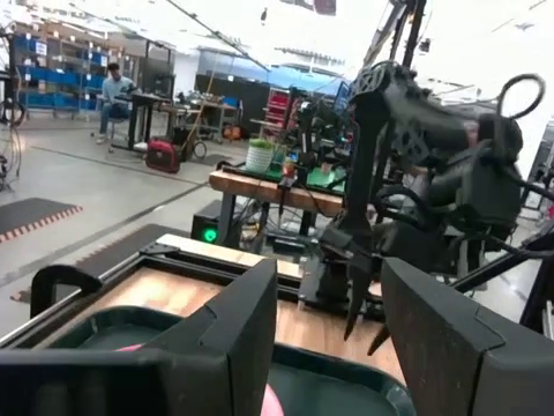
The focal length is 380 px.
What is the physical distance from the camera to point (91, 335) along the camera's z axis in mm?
514

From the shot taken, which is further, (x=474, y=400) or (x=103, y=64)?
(x=103, y=64)

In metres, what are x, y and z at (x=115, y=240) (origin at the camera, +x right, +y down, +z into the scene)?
(-1.261, 0.260, 3.015)

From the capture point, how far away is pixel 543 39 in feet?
14.245

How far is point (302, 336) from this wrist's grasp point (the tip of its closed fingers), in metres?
0.528

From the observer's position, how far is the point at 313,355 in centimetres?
52.2

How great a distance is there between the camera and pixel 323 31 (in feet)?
17.753

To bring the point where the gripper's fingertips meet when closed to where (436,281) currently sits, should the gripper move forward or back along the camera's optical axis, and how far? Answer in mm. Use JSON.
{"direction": "back", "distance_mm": 24}

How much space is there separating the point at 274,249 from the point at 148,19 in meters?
4.855

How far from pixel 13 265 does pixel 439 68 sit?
5.194 meters

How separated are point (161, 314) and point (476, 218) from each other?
1.452 ft

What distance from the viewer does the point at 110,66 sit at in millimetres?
5614

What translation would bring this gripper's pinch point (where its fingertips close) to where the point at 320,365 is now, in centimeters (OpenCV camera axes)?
(4.4, 20.1, 40.8)

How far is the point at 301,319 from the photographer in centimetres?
65.2

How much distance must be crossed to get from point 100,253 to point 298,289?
244.6 cm

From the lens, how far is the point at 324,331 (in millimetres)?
627

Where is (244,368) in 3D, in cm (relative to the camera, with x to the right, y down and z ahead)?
(-0.6, 2.7, 6.4)

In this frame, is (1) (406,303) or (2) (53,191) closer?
(1) (406,303)

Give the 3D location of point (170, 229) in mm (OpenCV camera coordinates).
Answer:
(-961, 195, 3454)

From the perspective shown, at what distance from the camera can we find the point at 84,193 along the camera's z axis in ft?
13.198

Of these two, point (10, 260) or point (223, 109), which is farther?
point (223, 109)

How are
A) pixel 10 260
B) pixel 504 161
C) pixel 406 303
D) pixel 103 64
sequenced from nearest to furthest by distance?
pixel 406 303 < pixel 504 161 < pixel 10 260 < pixel 103 64

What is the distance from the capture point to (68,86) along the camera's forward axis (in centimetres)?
555.3

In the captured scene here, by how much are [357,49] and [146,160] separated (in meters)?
3.527

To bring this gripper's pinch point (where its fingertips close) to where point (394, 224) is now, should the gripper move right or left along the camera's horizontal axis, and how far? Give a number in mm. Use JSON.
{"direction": "right", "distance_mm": 116}

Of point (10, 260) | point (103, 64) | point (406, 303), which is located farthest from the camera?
point (103, 64)

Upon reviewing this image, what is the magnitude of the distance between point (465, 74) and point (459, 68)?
0.115 m
